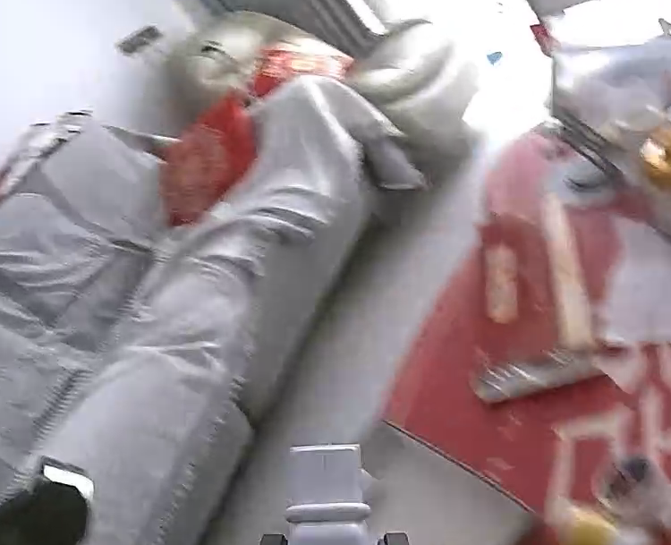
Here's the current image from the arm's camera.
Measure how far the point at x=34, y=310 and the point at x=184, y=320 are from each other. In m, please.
0.59
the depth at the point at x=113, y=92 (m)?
2.16
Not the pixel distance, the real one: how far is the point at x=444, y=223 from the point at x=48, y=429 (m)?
1.30
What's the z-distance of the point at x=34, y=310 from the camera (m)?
1.41
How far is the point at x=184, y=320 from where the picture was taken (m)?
1.16
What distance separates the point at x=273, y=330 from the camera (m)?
1.30
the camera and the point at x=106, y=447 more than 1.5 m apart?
No
